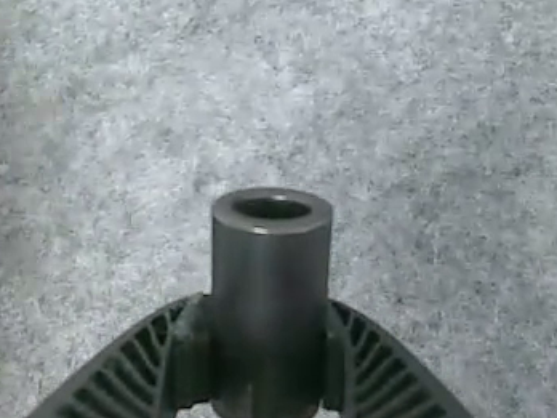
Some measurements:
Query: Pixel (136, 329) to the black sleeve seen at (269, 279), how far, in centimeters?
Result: 2.4 cm
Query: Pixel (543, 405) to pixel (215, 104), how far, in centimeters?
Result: 15.3 cm
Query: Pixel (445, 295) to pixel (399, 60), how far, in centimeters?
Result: 8.8 cm
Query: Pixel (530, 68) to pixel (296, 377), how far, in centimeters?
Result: 17.0 cm
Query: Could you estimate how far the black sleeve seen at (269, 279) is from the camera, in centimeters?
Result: 11.1 cm
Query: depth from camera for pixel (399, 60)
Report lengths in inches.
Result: 10.2 in
